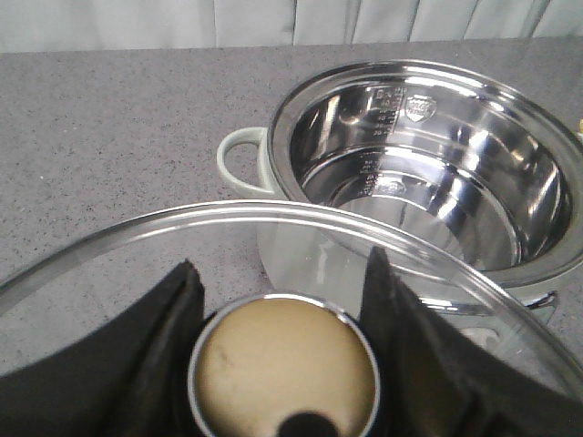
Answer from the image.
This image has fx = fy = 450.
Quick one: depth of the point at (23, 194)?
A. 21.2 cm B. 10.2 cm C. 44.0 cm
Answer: C
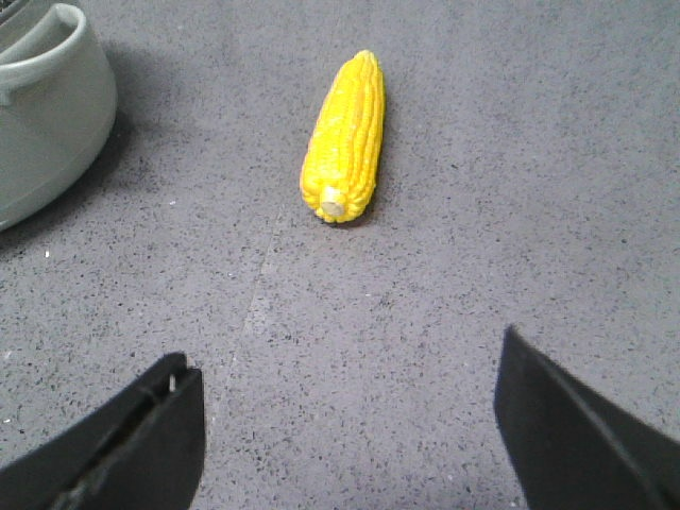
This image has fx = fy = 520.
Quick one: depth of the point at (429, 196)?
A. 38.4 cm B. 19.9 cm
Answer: A
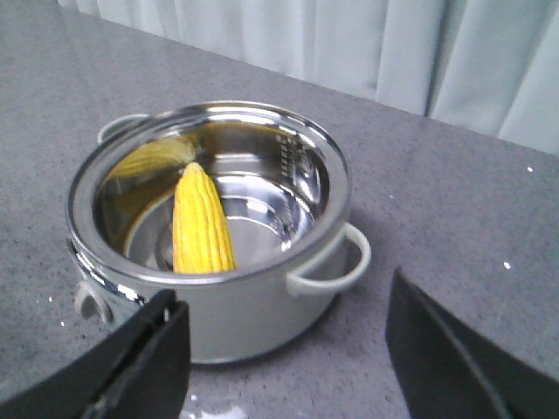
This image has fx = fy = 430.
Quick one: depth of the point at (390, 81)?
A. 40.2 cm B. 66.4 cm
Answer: B
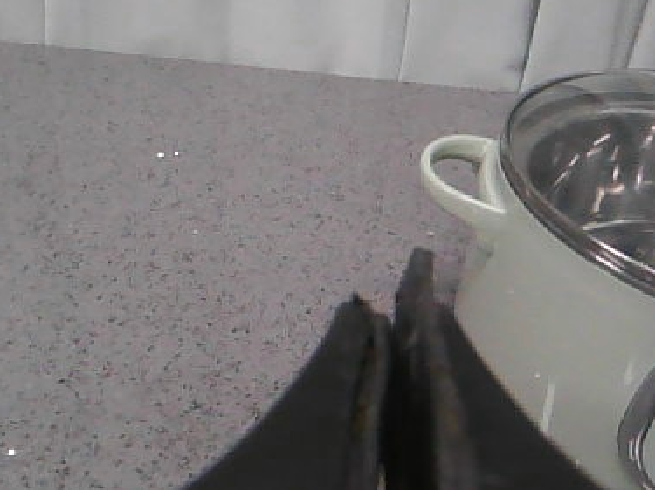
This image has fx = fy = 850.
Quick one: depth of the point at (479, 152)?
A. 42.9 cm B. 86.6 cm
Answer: A
